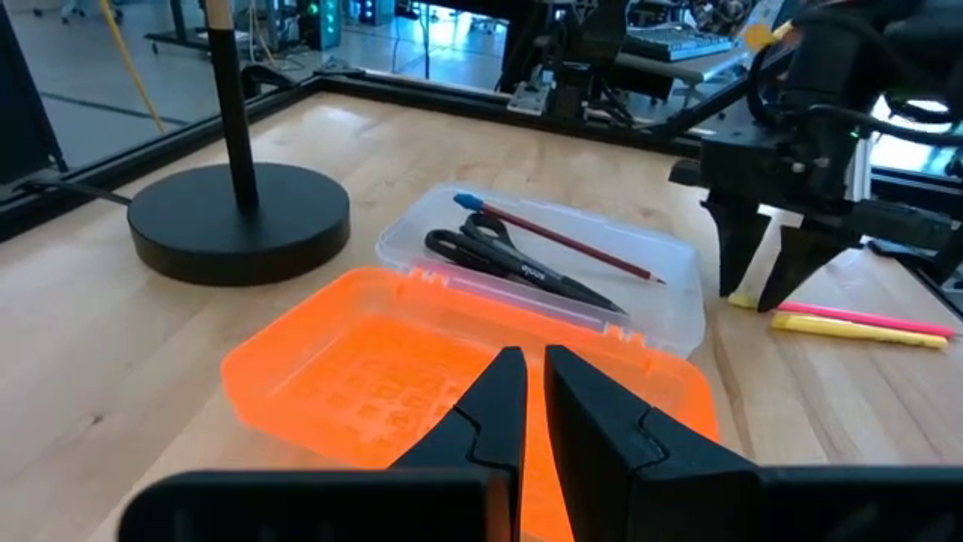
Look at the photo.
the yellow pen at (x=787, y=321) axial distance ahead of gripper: 23.1 cm
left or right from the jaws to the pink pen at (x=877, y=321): right
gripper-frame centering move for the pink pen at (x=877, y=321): right by 29.8 cm, then down by 10.8 cm
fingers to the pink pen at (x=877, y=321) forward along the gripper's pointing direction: 24.9 cm
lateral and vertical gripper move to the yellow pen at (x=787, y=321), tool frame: right by 21.4 cm, then down by 9.9 cm
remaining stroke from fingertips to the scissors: 25.8 cm
